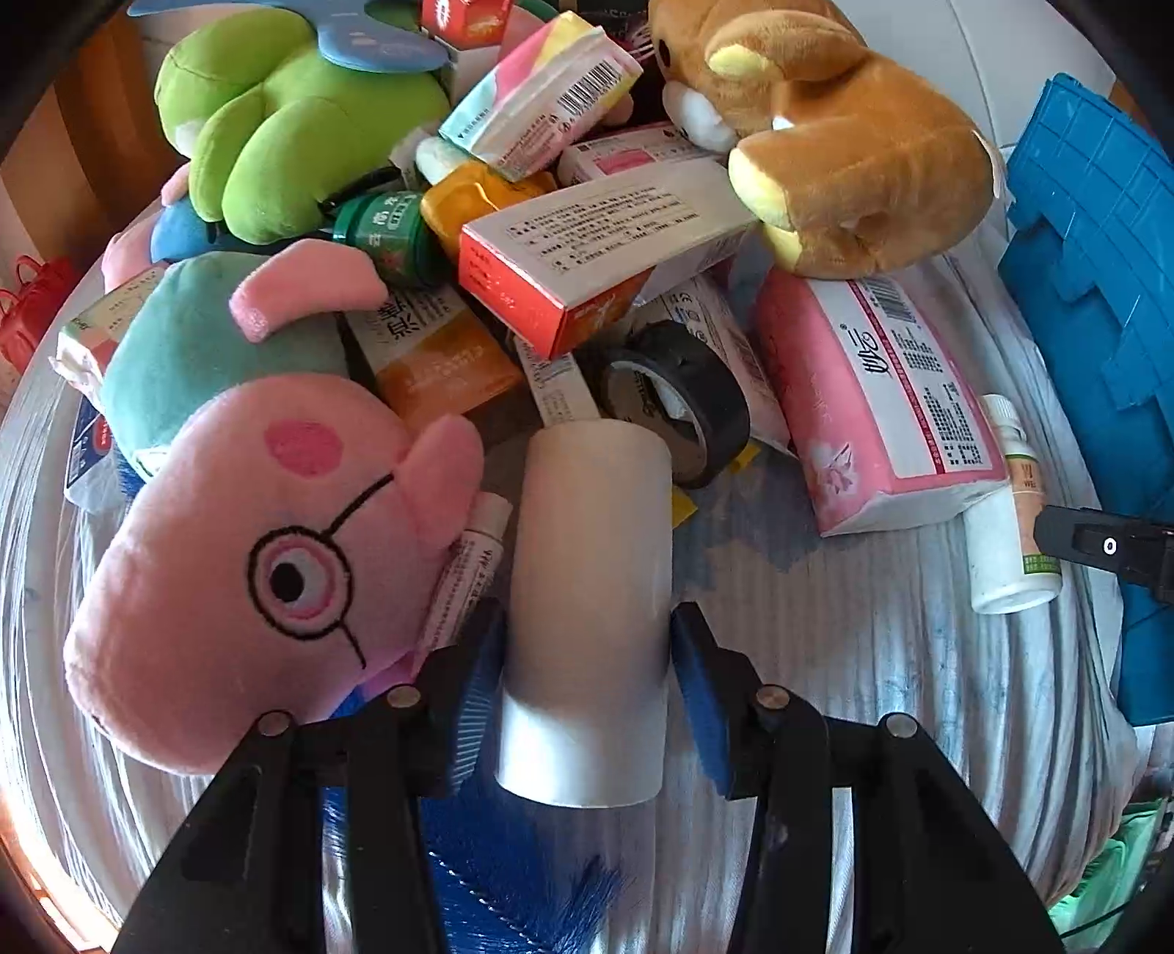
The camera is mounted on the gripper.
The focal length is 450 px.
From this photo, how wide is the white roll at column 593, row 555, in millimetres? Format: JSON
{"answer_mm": 39}

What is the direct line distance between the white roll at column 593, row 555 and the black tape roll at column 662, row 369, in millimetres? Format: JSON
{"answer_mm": 59}

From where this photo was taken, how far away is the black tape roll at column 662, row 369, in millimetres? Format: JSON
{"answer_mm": 127}

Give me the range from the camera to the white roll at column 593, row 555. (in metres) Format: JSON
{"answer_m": 0.105}

